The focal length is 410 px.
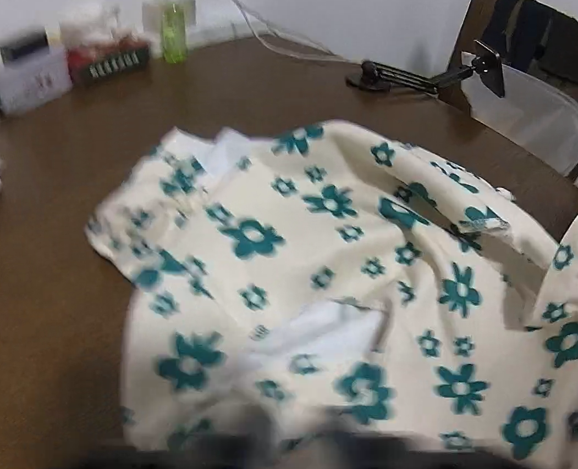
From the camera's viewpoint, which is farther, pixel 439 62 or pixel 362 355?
pixel 439 62

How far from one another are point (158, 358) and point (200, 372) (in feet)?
0.069

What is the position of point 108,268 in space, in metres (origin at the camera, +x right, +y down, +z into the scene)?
(-0.116, 0.018, 0.242)

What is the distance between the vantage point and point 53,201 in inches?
11.55

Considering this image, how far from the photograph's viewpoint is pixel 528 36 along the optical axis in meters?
0.668

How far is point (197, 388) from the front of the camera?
16.6 cm

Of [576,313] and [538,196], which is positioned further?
[538,196]

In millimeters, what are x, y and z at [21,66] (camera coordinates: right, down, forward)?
(-339, -239, 411)

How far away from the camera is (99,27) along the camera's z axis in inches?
18.21

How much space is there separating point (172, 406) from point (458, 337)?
0.149m

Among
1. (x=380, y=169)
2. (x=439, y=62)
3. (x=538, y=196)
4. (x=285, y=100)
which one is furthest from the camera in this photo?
(x=439, y=62)

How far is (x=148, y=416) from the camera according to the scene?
160mm

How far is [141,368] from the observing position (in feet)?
0.553

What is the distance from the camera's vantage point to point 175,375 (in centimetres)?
16.9

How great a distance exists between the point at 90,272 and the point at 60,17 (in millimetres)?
463

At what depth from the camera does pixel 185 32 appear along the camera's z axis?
532mm

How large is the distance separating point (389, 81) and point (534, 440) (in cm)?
45.7

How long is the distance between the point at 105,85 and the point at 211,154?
26.8cm

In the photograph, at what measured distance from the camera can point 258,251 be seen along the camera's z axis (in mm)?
220

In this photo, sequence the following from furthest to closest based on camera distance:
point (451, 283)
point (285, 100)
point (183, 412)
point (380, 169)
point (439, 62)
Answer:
point (439, 62) > point (285, 100) > point (380, 169) > point (451, 283) > point (183, 412)

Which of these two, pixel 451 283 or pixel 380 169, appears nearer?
pixel 451 283

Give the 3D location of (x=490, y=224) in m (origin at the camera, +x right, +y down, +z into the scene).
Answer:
(0.117, -0.010, 0.216)

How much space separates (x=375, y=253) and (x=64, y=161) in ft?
0.970
